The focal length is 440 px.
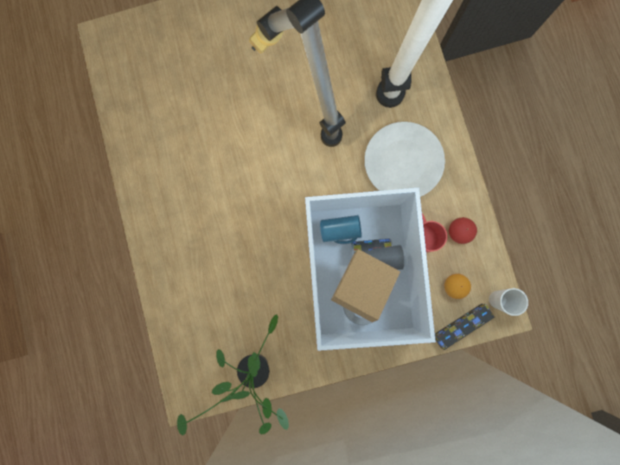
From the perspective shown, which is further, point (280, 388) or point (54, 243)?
point (54, 243)

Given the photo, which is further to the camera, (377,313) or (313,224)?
(313,224)

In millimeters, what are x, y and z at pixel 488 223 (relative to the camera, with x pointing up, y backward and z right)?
(28, -1371, 553)

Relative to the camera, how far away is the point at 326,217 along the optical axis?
138.1cm

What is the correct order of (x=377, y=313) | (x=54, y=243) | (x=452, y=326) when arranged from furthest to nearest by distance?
(x=54, y=243), (x=452, y=326), (x=377, y=313)

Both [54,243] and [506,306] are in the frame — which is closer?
[506,306]

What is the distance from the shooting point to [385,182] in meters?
1.380

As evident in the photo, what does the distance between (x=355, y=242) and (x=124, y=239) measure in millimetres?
1510

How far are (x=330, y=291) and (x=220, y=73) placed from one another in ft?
2.622

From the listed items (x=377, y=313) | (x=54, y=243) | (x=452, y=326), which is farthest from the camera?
(x=54, y=243)

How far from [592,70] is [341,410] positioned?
2.155 metres

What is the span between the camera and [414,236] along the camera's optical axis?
1.217m

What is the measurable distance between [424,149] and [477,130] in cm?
111.1

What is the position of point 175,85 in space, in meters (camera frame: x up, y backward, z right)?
(0.484, -1.437, -0.445)

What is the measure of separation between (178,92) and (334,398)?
1423mm

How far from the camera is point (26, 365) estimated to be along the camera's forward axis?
227.0 cm

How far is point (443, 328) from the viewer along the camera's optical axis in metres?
1.342

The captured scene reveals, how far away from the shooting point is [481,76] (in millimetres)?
2360

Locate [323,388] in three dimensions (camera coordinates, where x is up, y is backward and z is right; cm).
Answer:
(-77.5, -218.5, 6.9)

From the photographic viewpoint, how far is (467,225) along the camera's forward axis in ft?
4.260

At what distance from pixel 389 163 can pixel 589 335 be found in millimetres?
1587

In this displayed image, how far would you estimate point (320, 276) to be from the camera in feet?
4.476

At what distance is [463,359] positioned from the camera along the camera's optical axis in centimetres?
203.0
